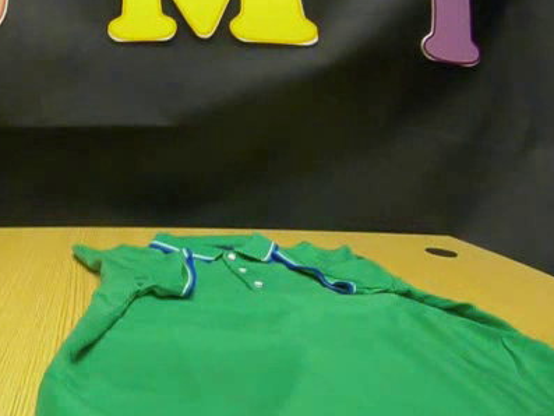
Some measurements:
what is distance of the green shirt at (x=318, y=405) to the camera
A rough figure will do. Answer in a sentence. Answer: The estimated depth of the green shirt at (x=318, y=405) from the camera is 24 cm.
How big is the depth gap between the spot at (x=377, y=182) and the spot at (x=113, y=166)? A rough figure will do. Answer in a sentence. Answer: Depth-wise, the spot at (x=377, y=182) exceeds the spot at (x=113, y=166) by 18 cm.
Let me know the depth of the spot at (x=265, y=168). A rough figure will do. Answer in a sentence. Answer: The distance between the lens and the spot at (x=265, y=168) is 72 cm.
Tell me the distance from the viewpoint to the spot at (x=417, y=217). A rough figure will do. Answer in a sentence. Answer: The distance from the camera to the spot at (x=417, y=217) comes out to 86 cm.
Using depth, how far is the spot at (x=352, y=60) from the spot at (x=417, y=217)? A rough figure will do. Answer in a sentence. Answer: The spot at (x=352, y=60) and the spot at (x=417, y=217) sit about 34 cm from each other.
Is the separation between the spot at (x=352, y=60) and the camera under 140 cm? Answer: Yes
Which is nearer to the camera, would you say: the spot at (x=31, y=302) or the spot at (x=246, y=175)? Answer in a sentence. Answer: Checking the spot at (x=31, y=302) against the spot at (x=246, y=175), the one with less depth is the spot at (x=31, y=302).
